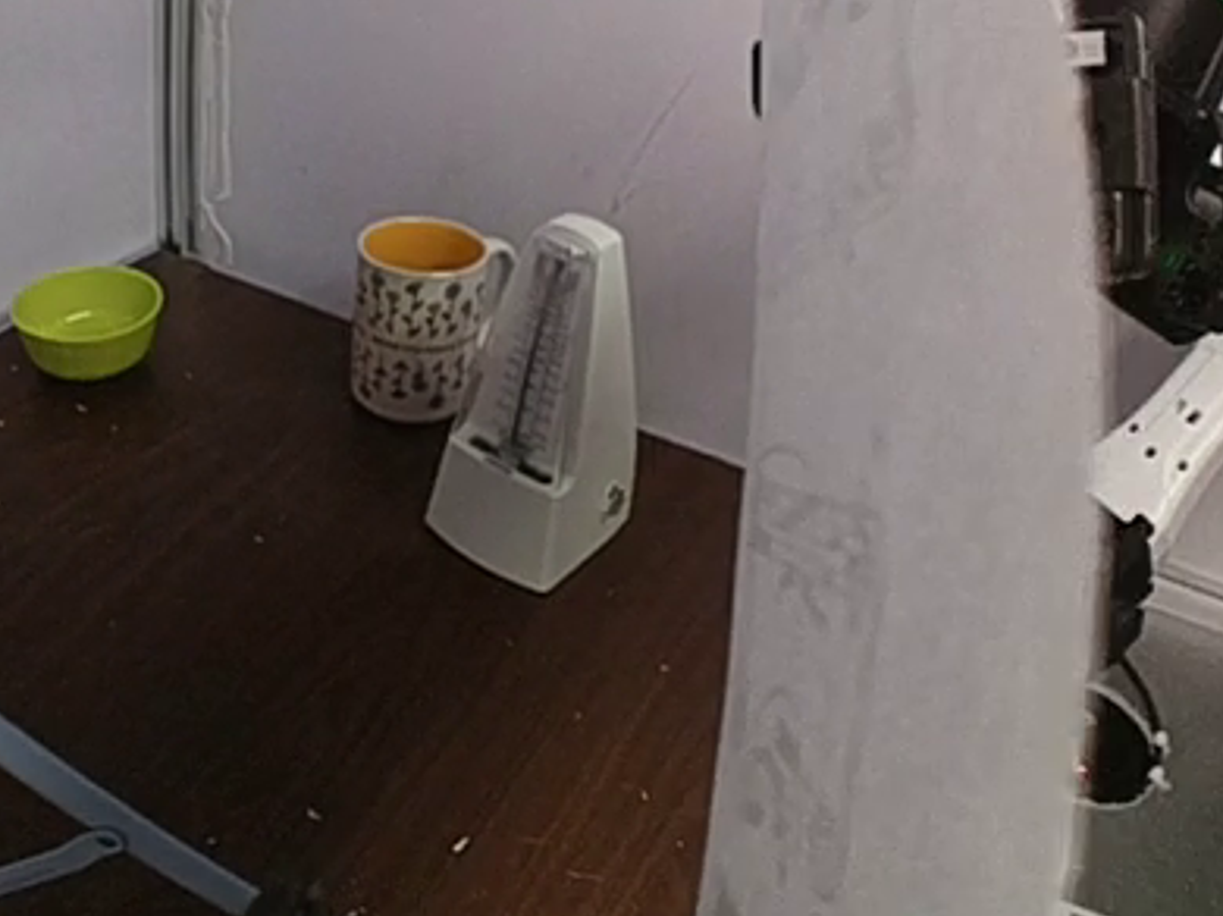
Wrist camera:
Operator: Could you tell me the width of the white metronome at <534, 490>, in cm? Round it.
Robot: ~10 cm
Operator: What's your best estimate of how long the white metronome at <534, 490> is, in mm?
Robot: ~200 mm
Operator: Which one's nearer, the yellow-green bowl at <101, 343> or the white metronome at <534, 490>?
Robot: the white metronome
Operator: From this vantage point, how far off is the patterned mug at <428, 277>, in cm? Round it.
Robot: ~66 cm
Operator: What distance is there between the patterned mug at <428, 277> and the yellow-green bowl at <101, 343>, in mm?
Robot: ~231 mm
